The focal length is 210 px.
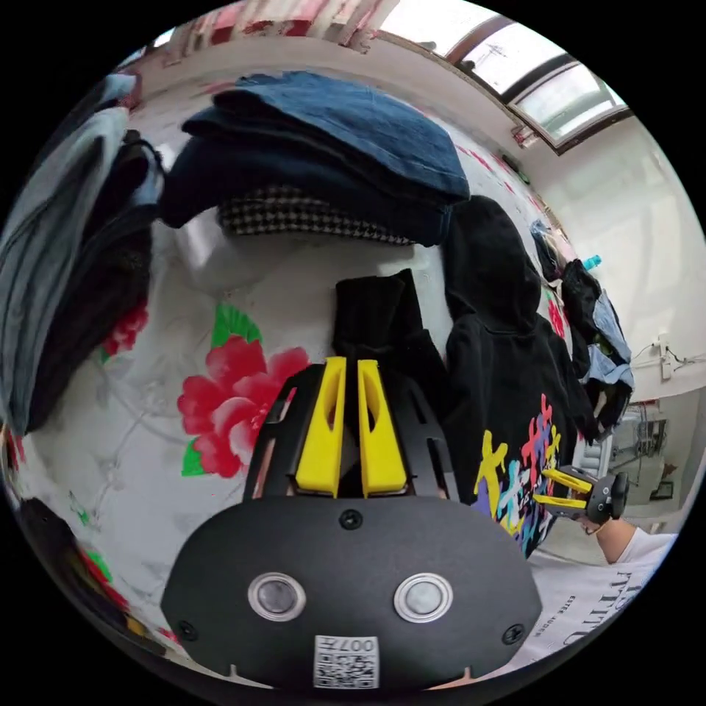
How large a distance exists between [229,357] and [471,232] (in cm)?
49.0

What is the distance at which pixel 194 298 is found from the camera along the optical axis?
8.67 inches

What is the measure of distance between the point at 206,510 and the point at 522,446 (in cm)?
61.1

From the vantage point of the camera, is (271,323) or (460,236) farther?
(460,236)

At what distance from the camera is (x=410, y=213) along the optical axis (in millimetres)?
209

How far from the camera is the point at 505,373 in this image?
1.190ft

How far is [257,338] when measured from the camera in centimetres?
24.3

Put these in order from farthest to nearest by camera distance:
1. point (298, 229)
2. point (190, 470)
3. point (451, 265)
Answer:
point (451, 265) > point (298, 229) > point (190, 470)

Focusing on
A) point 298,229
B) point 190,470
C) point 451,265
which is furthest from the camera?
point 451,265

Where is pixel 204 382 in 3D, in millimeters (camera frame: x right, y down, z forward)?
(-187, 28, 213)

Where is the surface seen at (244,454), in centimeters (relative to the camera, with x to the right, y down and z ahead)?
(-13.7, 11.6, 21.6)

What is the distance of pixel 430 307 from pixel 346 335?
0.563 ft

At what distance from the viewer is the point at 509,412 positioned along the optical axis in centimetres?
35.7

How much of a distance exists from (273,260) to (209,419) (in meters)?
0.230

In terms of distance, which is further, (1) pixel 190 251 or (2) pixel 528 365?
(2) pixel 528 365

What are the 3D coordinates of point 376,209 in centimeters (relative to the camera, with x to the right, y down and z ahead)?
(2.3, -16.9, 19.8)

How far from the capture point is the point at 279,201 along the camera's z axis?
21.4cm

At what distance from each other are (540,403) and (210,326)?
718 millimetres

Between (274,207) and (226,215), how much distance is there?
0.239ft

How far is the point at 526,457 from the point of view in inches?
14.38

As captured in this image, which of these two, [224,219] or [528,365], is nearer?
[224,219]

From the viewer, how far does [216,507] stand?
0.619ft

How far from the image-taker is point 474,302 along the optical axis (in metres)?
0.354
